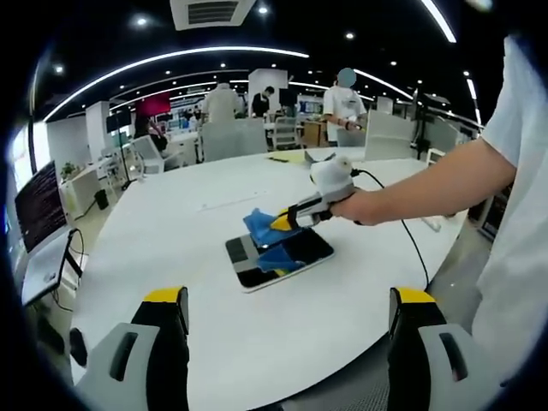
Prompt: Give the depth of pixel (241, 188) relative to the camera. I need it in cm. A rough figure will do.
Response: 72

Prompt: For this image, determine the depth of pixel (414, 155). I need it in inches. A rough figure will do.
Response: 68

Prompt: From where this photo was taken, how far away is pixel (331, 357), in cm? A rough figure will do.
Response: 21

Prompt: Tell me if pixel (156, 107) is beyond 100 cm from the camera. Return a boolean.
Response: True

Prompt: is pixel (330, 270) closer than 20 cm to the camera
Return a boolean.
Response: False

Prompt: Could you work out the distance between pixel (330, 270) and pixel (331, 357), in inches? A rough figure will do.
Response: 8

